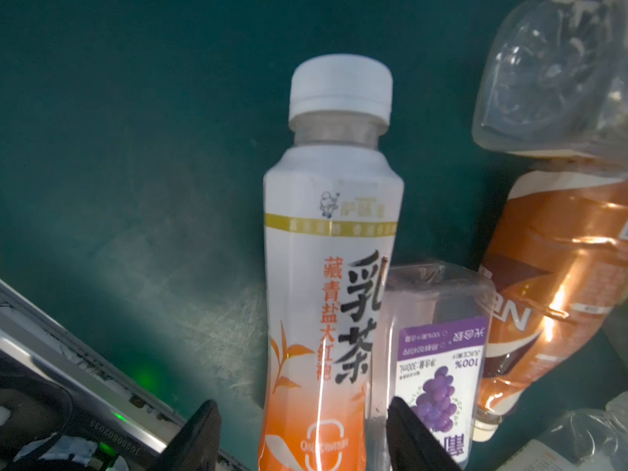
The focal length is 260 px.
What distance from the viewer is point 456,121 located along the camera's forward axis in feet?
0.513

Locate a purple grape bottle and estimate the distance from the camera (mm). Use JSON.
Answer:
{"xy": [439, 354], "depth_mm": 146}

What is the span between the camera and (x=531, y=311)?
0.145m

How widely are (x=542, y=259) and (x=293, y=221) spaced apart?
13.1cm

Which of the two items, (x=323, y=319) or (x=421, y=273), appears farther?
(x=421, y=273)

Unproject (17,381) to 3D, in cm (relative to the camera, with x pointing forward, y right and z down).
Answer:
(12.3, -15.1, 6.9)

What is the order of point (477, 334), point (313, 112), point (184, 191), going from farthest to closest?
point (477, 334) → point (184, 191) → point (313, 112)

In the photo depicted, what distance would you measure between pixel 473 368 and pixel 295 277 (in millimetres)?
126

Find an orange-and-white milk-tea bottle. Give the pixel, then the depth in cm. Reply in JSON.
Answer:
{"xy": [329, 265], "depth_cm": 10.3}

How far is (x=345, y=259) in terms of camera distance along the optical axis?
103mm

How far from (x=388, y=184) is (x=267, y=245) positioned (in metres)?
0.055

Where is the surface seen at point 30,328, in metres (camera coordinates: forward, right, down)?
(0.125, -0.144, 0.044)

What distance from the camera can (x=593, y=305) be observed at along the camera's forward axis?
0.449 feet

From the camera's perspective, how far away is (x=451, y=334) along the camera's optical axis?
14.6cm

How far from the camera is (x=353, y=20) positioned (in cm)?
13.3

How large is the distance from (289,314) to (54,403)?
0.451 ft

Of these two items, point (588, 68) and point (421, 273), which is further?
point (421, 273)

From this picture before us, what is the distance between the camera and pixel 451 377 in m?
0.153

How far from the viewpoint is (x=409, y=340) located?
0.461ft
